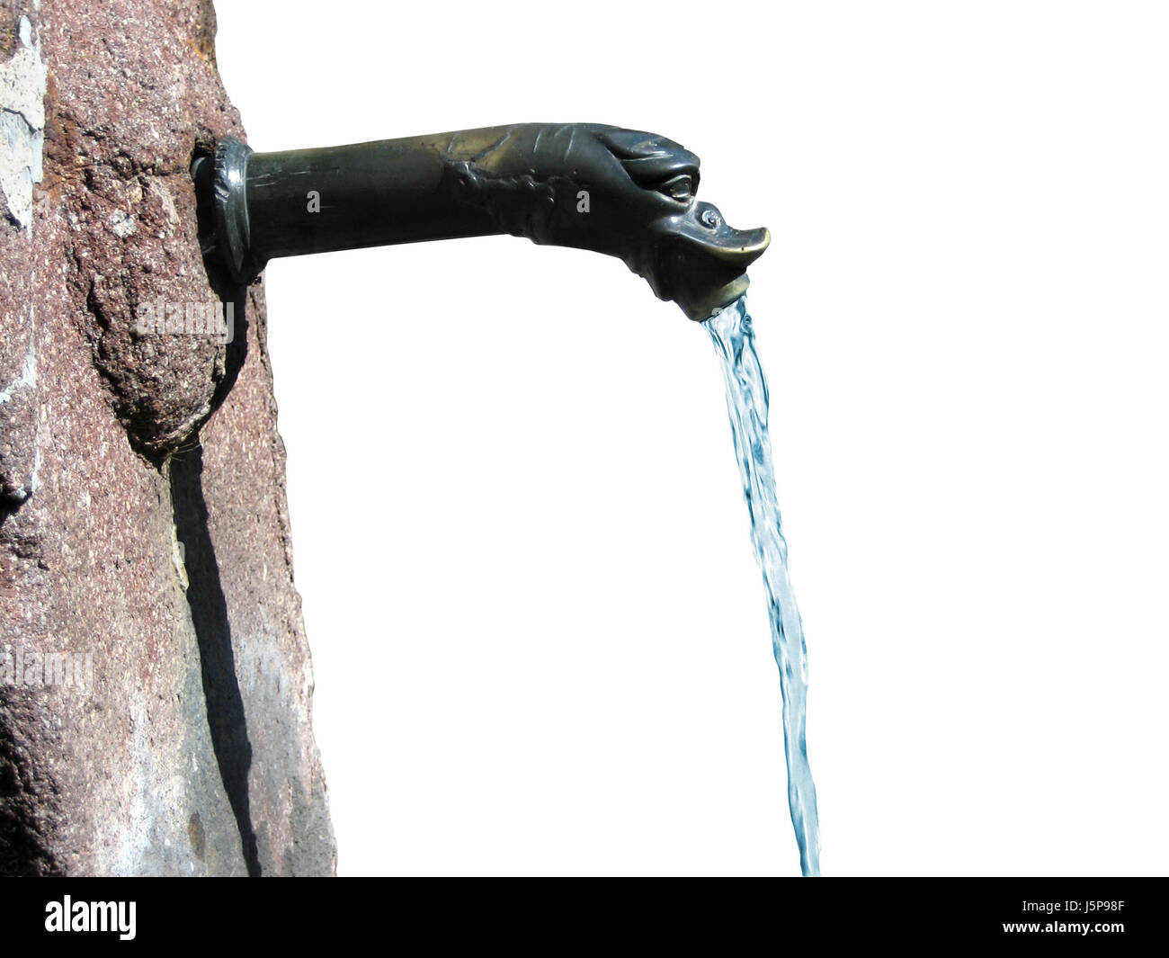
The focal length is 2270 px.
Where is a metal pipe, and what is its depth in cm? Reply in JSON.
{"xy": [482, 202], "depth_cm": 114.7}
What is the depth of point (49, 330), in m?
1.09
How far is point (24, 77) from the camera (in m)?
1.08
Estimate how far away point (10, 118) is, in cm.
106.6
